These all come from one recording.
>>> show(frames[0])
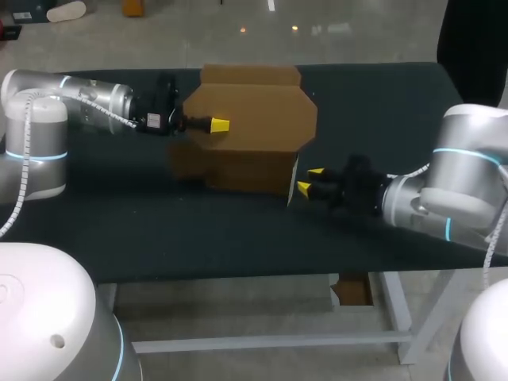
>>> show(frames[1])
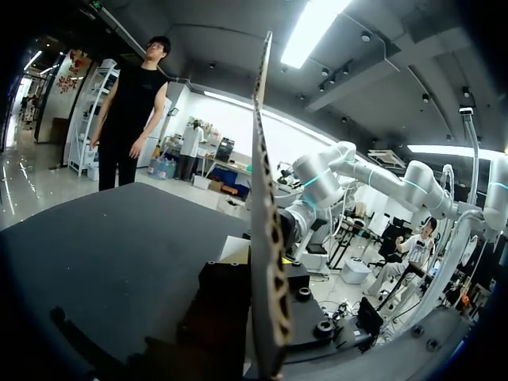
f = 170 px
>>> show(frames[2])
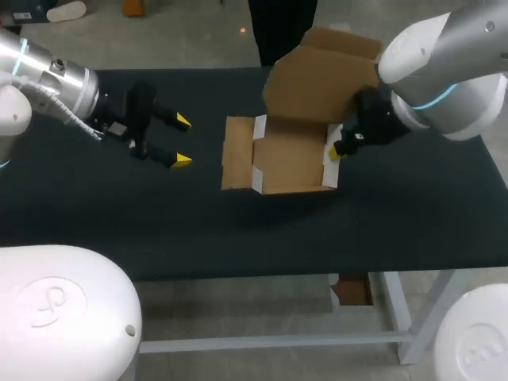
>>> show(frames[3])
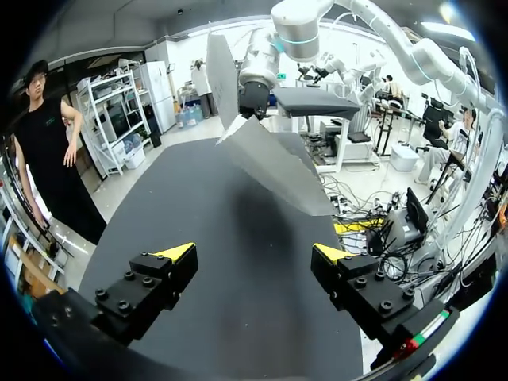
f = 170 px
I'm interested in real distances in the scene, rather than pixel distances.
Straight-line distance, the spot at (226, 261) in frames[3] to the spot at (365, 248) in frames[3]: 1.00 metres.
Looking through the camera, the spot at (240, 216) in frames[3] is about 0.38 metres away.
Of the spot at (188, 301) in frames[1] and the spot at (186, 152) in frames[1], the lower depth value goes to the spot at (188, 301) in frames[1].
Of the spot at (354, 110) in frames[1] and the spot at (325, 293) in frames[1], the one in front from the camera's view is the spot at (325, 293) in frames[1].
